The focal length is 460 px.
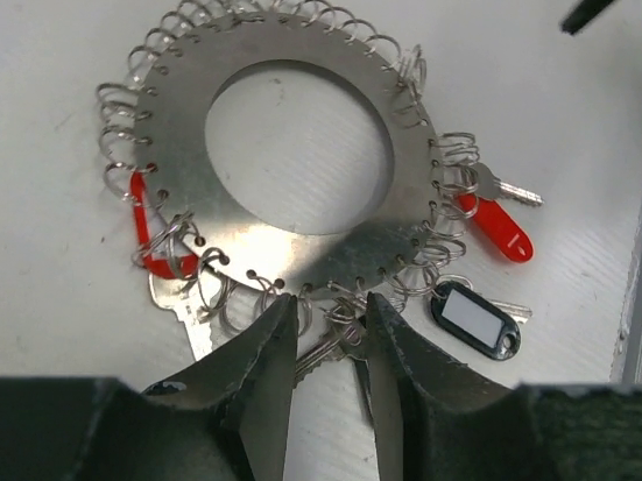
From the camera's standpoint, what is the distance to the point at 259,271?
0.178 meters

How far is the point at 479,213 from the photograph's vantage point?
8.72 inches

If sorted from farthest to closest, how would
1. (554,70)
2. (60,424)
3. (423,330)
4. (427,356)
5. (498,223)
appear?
(554,70), (498,223), (423,330), (427,356), (60,424)

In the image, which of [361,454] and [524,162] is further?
[524,162]

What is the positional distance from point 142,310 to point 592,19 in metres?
0.161

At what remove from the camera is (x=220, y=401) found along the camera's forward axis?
0.061 m

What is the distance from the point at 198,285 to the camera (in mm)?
172

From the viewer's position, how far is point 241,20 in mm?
217

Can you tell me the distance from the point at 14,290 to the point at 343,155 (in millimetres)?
139

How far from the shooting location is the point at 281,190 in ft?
0.648

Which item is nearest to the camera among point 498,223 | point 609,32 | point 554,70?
point 498,223

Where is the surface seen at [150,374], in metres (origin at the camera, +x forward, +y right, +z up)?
(0.158, -0.059, -0.046)

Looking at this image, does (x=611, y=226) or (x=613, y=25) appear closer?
(x=611, y=226)

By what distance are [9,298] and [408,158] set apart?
171 millimetres

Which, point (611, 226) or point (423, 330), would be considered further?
point (611, 226)

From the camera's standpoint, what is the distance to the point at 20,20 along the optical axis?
187 millimetres

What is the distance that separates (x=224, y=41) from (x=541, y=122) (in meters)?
0.183

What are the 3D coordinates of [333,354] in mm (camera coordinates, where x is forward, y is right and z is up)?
(178, 5, -45)

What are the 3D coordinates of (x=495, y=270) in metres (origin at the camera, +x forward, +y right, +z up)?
(0.218, 0.084, -0.015)

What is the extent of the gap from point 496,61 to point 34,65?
238 mm

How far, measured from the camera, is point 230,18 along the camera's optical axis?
0.216 meters

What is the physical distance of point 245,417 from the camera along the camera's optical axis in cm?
6.2

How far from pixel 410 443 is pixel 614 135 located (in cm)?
29.6
